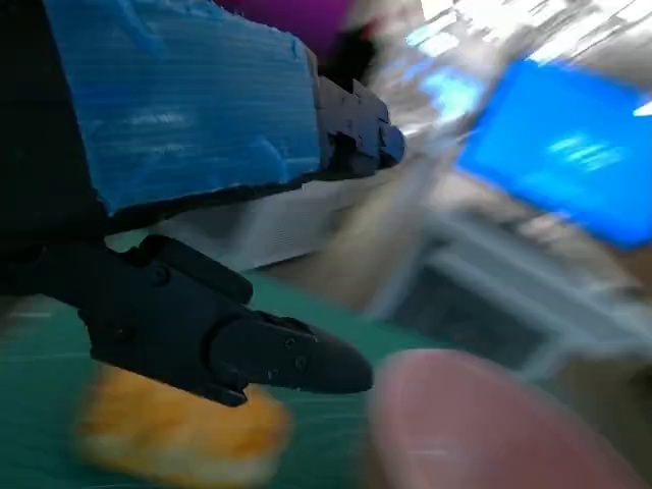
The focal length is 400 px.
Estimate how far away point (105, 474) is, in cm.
21.2
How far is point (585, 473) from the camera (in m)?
0.289
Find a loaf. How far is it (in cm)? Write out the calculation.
Position in the image: (178, 429)
Endpoints: (77, 418), (284, 446)
Size in pixels = √((284 - 77)² + (446 - 418)²) = 209 px
True size ≈ 13.0 cm
Distance from the camera = focal length · true size / size in pixels = 400 · 13.0 / 209 = 24.9 cm
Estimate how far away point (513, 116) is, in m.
1.156
